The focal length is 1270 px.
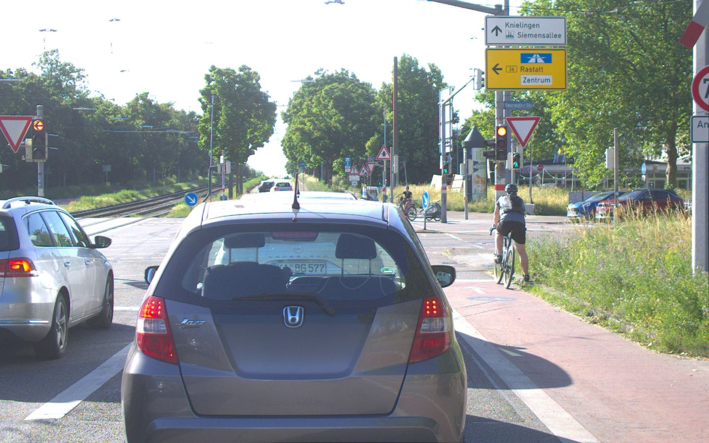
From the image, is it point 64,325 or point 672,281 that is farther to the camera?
point 672,281

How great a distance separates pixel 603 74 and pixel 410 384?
72.5m

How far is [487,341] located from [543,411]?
4.41 m

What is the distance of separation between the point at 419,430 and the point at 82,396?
4.50m

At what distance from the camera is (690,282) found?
1357 cm

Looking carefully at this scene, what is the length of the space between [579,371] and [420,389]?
5858 mm

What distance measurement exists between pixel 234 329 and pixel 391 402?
789mm

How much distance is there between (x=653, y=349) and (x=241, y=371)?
8.18 m

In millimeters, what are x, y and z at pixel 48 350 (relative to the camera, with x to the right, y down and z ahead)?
(-2804, 1224, 11675)

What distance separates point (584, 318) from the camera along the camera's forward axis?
16090 mm

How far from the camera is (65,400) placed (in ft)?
31.0

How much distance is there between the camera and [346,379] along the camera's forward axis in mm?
5762

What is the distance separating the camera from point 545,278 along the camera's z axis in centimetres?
2108

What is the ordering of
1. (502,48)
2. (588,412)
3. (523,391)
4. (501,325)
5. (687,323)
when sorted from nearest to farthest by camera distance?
(588,412)
(523,391)
(687,323)
(501,325)
(502,48)

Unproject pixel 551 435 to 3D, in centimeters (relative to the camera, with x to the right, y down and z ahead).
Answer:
(131, 142, 831)

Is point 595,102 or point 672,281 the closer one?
point 672,281

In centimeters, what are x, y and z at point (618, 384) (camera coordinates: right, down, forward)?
(221, 138, 1050)

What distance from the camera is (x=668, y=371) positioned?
1150cm

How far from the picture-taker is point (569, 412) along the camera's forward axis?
9.08m

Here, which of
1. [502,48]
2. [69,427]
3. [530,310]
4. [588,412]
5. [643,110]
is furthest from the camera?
[643,110]

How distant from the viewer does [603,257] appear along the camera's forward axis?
62.5ft

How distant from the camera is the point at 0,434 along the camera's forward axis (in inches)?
323
